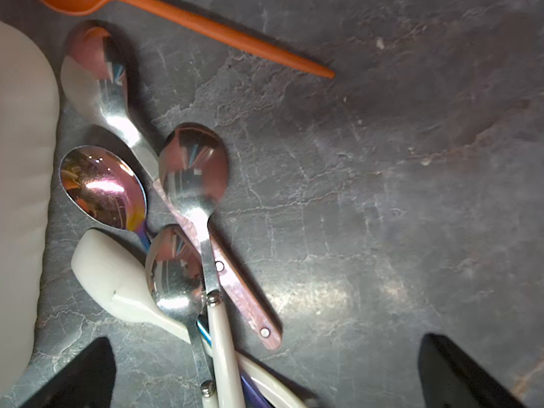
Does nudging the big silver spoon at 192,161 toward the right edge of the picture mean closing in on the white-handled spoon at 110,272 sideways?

no

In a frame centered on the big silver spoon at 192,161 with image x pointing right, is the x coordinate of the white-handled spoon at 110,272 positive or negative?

negative

